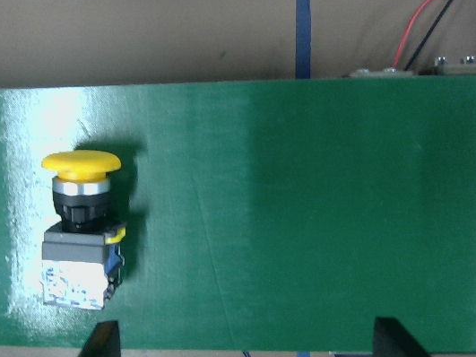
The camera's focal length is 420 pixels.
Robot, how far up or down in your own frame do you need to shift to line up with the yellow-capped button seen at (80,222)? Moving 0.029 m up aligns it.
Tell me how much farther the gripper must advance to line up with the yellow-capped button seen at (80,222). 0.057 m or so.
Looking at the gripper, is the yellow-capped button seen at (80,222) off to its left or its right? Left, that's it.
